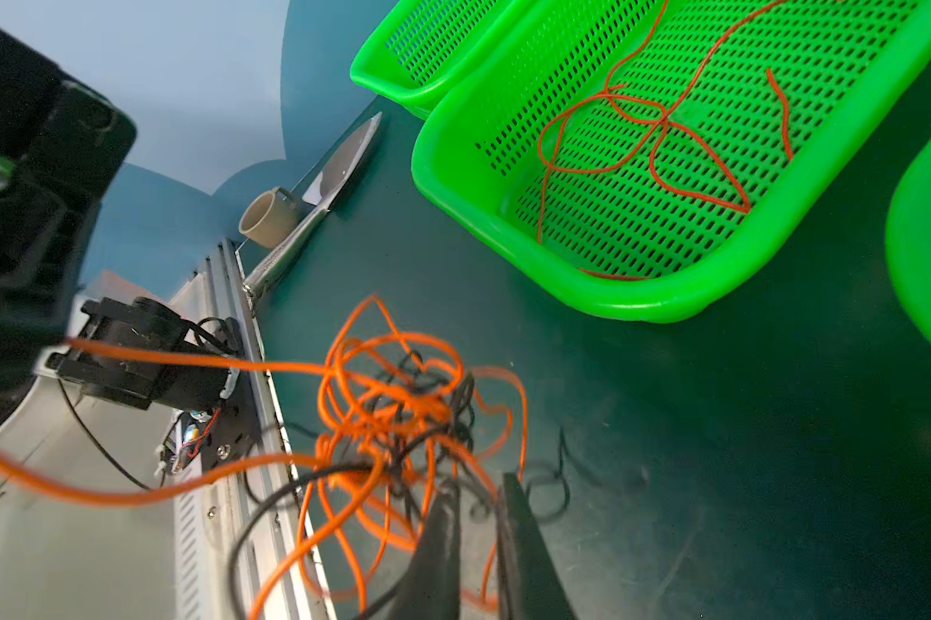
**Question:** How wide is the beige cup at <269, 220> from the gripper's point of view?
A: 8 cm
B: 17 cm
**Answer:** A

